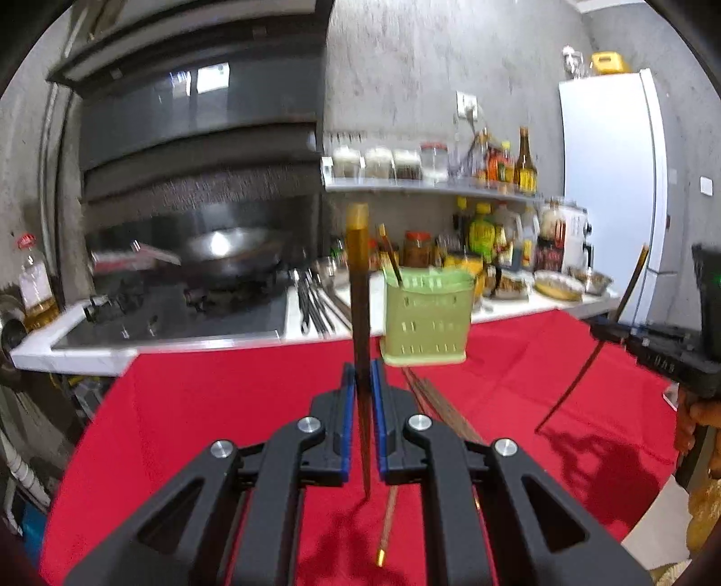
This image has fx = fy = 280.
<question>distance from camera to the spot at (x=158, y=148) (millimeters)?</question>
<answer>593 millimeters.</answer>
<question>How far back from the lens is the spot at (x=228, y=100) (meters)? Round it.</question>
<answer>0.58 meters.</answer>
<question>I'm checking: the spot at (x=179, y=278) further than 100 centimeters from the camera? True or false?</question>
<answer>False.</answer>
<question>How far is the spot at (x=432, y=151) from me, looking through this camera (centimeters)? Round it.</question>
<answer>73 centimeters.</answer>
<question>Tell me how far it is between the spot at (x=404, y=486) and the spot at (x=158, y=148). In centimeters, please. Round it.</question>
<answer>101 centimeters.</answer>
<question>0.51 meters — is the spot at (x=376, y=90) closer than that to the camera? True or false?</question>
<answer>False.</answer>
